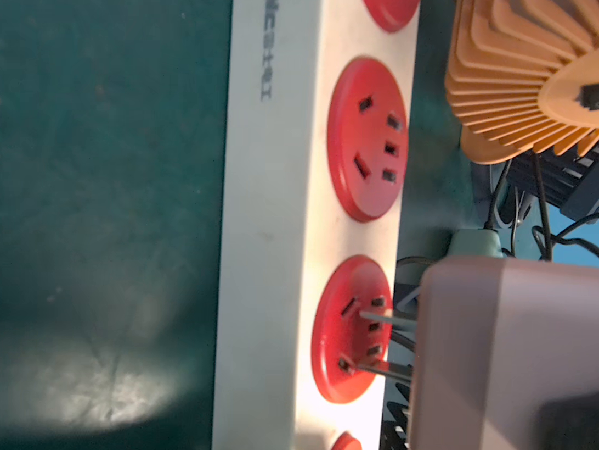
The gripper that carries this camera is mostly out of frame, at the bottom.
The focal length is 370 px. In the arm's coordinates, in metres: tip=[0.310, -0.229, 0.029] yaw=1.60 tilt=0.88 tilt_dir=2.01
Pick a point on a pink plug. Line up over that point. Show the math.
Pink plug: pixel (554, 375)
Spot straight below the gripper: (278, 449)
Gap right in the picture ≈ 0.011 m
Gap up in the picture ≈ 0.034 m
Picture right, in the arm's axes = (cos(yaw), sin(yaw)) = (cos(1.60), sin(1.60)) = (-0.029, 1.000)
Picture up, in the arm's axes = (-sin(yaw), cos(yaw)) = (-1.000, -0.029)
Move = gap right × picture right + gap up × picture up = 0.011 × (-0.029, 1.000) + 0.034 × (-1.000, -0.029) = (-0.034, 0.010) m
Goal = tip + move = (0.310, -0.229) + (-0.034, 0.010) = (0.276, -0.219) m
Distance to move = √((-0.034)² + 0.010²) = 0.035 m
Lined up before the move (within 0.02 m)? 0.035 ≥ 0.02, so no
